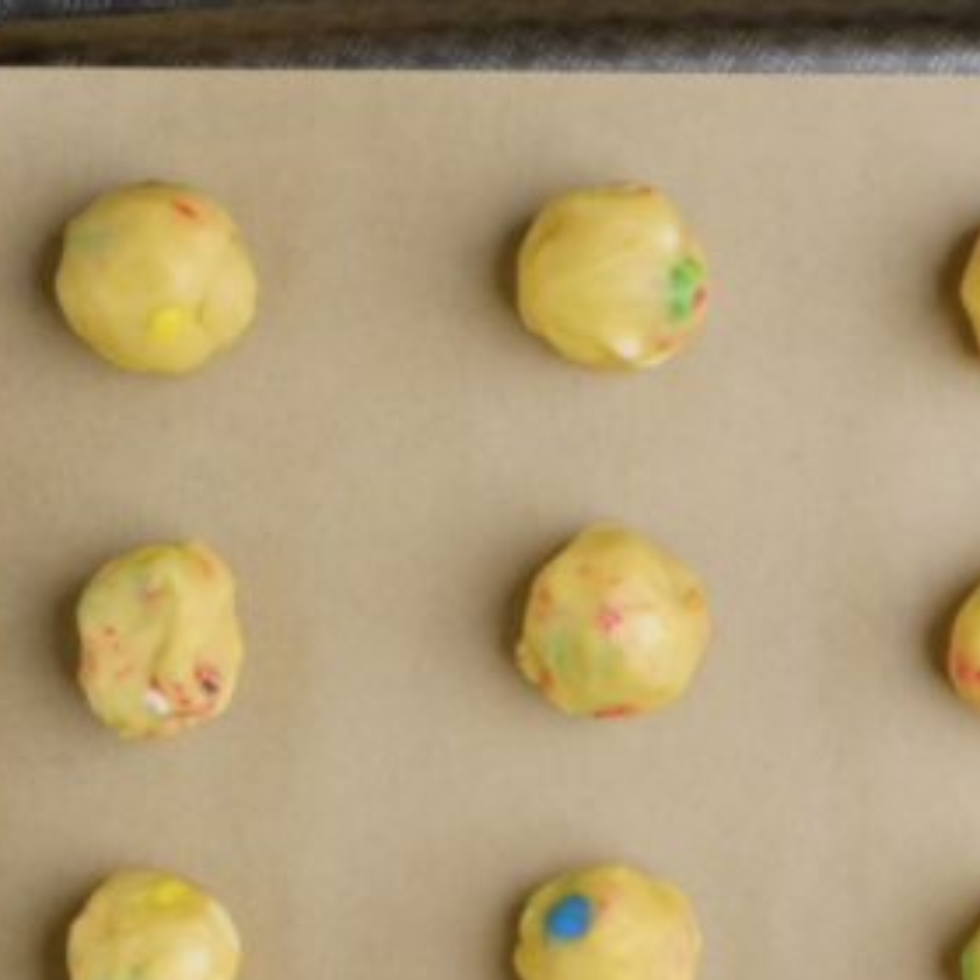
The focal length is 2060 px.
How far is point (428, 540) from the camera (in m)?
0.388
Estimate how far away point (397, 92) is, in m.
0.384
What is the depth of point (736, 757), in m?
0.388
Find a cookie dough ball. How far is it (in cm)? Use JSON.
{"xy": [614, 624], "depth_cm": 36.3}
